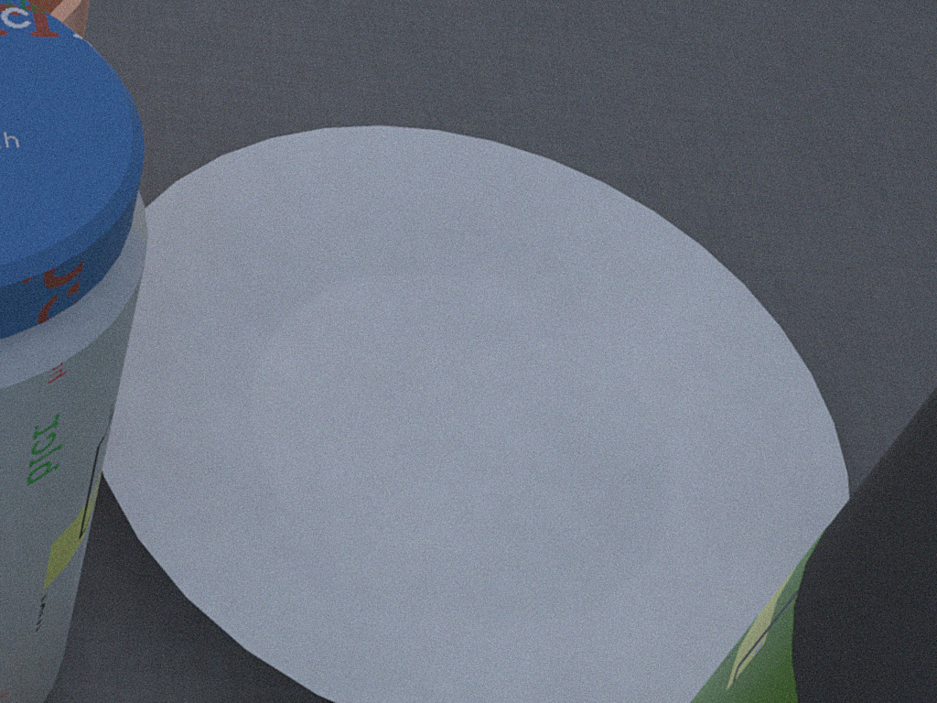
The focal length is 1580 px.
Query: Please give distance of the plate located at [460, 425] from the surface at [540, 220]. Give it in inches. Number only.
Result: 3.1
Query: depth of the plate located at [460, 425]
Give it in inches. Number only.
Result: 16.1
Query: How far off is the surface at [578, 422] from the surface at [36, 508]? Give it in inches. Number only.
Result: 7.7
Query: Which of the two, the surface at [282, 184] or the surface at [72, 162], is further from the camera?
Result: surface at [282, 184]
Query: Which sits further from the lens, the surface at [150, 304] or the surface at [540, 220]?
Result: surface at [540, 220]
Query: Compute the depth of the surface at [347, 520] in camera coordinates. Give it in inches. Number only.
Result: 14.9
